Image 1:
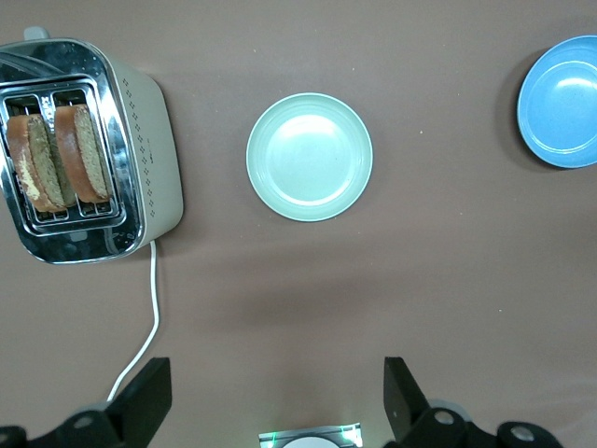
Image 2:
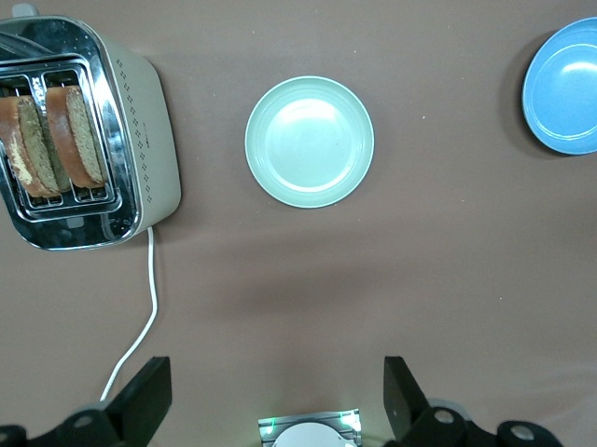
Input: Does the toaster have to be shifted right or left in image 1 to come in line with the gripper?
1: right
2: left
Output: 1
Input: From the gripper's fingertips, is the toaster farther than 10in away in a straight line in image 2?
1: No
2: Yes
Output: 2
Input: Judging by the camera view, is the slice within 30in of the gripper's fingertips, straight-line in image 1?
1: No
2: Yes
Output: 2
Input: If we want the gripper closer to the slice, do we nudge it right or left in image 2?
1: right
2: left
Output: 2
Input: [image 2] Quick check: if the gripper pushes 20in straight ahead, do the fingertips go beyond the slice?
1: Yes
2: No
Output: 1
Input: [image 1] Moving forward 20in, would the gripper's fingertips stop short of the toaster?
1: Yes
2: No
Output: 2
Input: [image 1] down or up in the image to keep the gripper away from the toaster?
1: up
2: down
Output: 2
